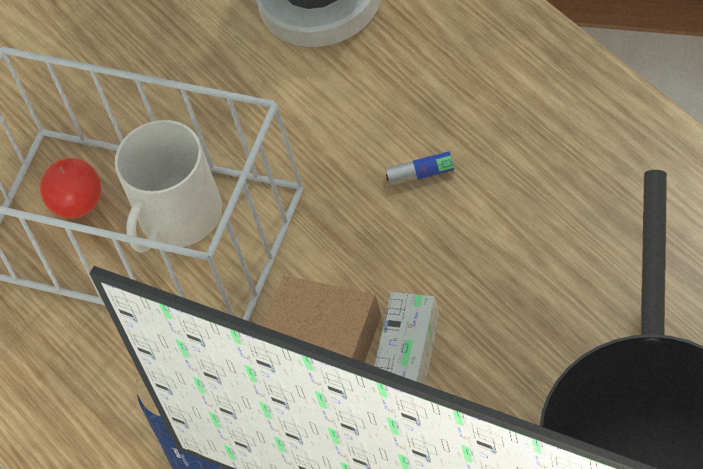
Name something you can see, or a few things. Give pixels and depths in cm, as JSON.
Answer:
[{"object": "battery", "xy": [419, 168], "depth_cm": 222.8}]

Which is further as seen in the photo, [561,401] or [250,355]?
[561,401]

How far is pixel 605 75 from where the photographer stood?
2278mm

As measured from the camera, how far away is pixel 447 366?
212.0 cm

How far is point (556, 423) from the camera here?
6.566ft

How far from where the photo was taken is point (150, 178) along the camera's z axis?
7.456 ft

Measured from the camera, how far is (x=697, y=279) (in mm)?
2129

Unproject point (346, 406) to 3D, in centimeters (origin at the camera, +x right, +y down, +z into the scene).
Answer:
(-0.4, 13.7, 169.8)

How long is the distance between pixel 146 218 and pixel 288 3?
12.37 inches

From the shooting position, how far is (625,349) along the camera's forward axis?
1.989 m

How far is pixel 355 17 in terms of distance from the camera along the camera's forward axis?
7.663 ft

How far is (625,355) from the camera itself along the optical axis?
1998 mm

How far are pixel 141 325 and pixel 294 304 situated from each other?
1.301 ft

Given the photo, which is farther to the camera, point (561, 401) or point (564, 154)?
point (564, 154)

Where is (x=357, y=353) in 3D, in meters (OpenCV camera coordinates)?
(0.006, 0.118, 2.108)

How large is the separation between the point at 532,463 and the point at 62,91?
0.839 metres

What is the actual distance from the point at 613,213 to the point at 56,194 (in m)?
0.584

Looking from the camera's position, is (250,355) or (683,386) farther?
(683,386)
